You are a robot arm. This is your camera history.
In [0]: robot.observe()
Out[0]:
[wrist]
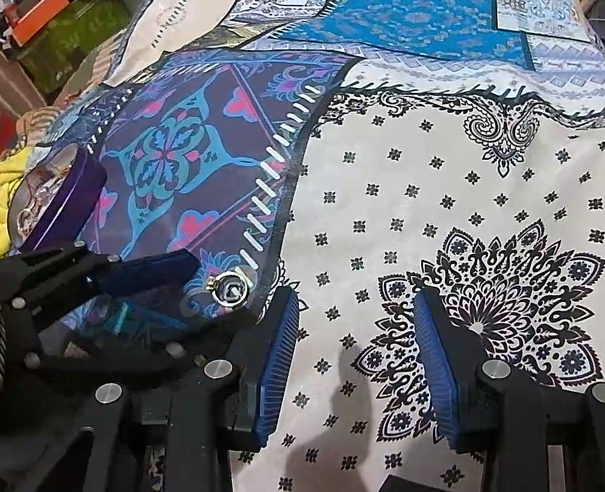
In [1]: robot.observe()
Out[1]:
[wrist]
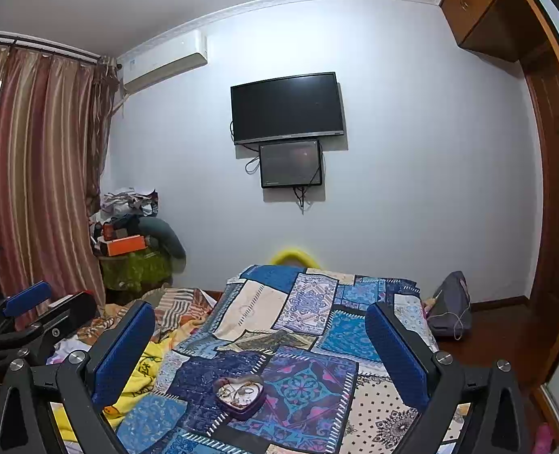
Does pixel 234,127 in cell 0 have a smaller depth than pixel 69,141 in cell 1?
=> yep
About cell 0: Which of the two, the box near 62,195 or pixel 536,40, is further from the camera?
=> pixel 536,40
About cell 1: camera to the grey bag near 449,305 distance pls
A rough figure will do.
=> ~127 cm
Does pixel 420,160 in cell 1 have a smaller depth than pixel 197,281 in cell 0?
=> nope
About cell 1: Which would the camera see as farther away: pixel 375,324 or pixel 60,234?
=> pixel 60,234
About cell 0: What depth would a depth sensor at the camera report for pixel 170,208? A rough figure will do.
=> ~23 cm
